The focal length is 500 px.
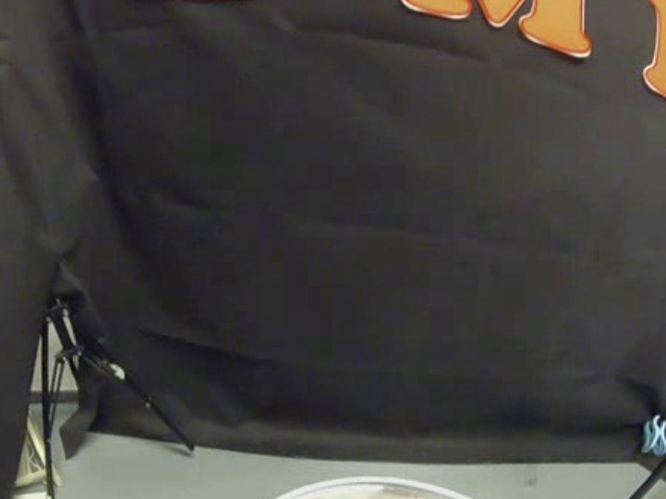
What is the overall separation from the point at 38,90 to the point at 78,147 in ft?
0.48

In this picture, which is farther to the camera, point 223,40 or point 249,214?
point 249,214

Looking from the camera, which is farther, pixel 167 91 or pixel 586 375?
pixel 586 375

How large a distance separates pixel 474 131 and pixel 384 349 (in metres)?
0.51

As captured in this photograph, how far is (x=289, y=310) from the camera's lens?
922 millimetres

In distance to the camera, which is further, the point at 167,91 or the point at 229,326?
the point at 229,326

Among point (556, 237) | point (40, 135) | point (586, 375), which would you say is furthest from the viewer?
point (586, 375)

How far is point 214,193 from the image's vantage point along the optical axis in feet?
2.69

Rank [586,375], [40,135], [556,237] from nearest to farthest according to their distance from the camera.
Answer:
[40,135] < [556,237] < [586,375]

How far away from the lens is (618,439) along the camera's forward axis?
1.14 m

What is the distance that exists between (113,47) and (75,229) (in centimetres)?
38.8

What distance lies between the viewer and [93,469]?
882 mm

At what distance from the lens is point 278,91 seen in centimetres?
75.3

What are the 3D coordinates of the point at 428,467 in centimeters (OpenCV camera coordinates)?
(25.8, 58.6, 106.6)

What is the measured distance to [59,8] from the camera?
643mm

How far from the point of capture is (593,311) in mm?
904

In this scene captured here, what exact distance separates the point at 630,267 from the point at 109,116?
3.302 feet

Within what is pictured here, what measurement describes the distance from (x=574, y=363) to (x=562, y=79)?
0.66m

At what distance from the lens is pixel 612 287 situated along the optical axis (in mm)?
873

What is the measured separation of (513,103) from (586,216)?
26.0 centimetres

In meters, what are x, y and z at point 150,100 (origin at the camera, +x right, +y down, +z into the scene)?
(-0.284, -0.297, 0.743)

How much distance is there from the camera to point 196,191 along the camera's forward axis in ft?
2.68

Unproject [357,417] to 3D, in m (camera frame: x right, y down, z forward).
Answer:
(0.065, 0.430, 1.049)
